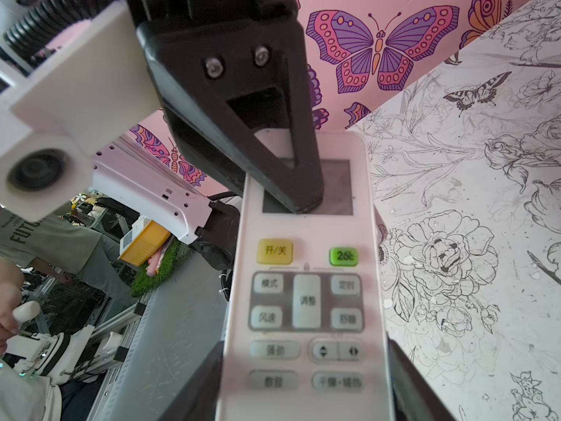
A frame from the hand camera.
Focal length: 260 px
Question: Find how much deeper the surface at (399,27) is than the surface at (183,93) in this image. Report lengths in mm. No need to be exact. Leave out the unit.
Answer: 400

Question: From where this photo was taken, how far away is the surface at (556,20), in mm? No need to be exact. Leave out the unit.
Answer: 344

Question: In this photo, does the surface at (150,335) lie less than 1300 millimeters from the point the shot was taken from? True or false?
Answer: true

